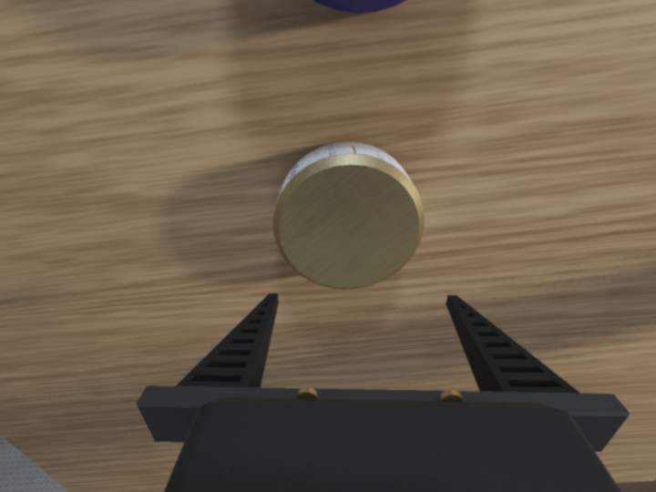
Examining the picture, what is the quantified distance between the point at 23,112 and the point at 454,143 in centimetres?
24.3

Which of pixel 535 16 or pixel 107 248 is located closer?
pixel 535 16

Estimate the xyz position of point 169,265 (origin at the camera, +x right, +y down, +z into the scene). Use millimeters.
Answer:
(-115, 14, 227)

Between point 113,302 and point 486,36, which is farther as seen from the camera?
point 113,302

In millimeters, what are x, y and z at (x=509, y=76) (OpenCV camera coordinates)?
(96, -89, 166)

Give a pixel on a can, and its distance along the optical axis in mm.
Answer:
(348, 216), 169 mm

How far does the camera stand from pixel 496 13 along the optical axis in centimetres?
15.2

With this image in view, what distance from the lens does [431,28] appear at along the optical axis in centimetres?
15.5

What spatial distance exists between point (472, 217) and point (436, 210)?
2.5 cm

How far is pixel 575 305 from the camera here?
248 mm

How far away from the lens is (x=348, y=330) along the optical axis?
0.26m

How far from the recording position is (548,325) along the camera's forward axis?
0.26 m

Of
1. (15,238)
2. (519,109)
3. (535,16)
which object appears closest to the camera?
(535,16)

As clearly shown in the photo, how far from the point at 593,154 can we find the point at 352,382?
0.25 meters

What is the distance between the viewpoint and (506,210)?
20.5 cm

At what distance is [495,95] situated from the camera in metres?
0.17

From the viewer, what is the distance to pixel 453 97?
17.1 cm

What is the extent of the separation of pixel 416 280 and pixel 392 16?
0.16 metres
